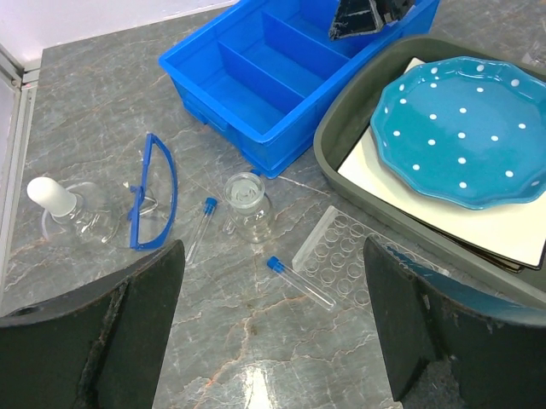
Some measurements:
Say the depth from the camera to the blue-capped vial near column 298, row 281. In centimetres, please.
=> 35.9 cm
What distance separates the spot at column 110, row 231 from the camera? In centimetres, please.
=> 39.9 cm
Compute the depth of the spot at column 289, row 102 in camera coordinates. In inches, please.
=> 16.7 in
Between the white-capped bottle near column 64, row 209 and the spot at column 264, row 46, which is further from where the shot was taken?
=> the spot at column 264, row 46
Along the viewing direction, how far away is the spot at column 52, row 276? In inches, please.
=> 15.4 in
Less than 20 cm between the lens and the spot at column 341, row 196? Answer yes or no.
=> no
